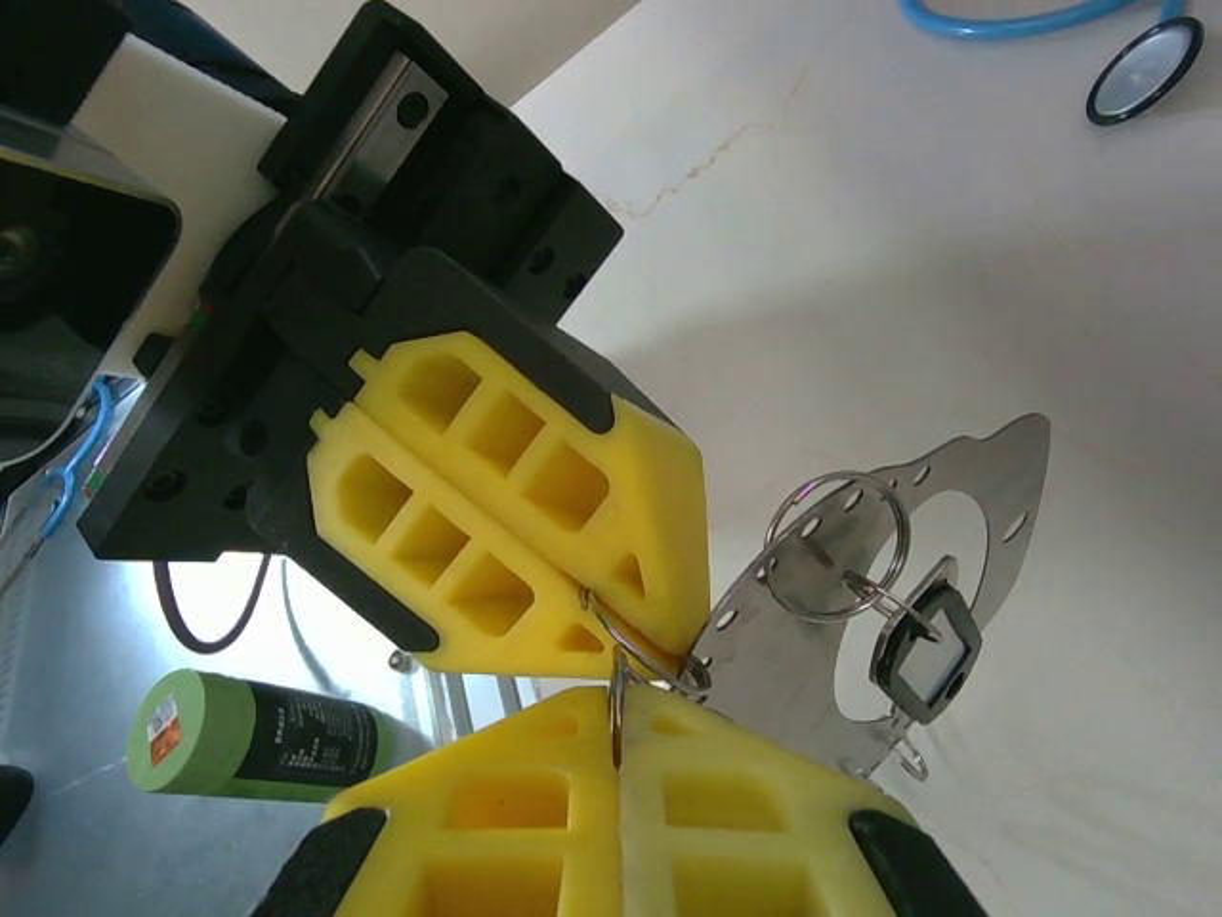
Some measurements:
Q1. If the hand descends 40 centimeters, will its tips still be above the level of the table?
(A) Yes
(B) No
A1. B

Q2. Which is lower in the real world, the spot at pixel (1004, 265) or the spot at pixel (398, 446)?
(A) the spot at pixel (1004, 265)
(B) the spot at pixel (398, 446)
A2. A

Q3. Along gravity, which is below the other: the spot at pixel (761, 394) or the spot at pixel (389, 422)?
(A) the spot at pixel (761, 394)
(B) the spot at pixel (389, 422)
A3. A

